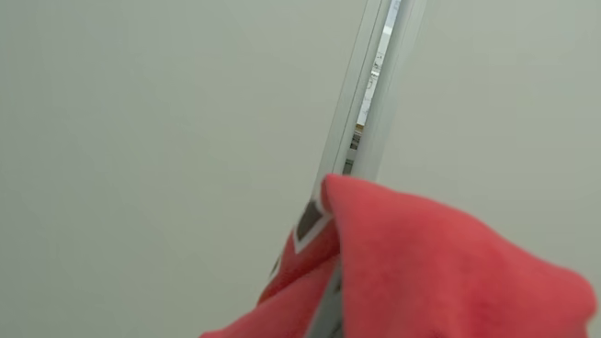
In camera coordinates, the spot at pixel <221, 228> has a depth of 60 cm.
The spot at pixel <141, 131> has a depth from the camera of 59 cm.
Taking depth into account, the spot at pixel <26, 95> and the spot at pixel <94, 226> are 17 cm apart.
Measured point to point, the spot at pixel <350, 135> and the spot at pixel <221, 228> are 21 cm apart.
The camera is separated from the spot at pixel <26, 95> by 58 cm.
